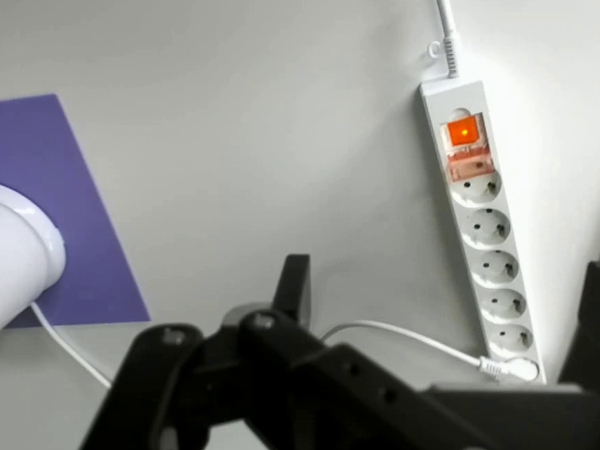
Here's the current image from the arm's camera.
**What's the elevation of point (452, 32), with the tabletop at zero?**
~18 millimetres

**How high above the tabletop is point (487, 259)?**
~25 millimetres

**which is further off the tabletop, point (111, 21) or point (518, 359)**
point (518, 359)

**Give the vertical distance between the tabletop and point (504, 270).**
~23 millimetres

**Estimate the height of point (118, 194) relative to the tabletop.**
~0 millimetres

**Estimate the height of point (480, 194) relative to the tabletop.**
~27 millimetres

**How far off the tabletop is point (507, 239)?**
~35 millimetres

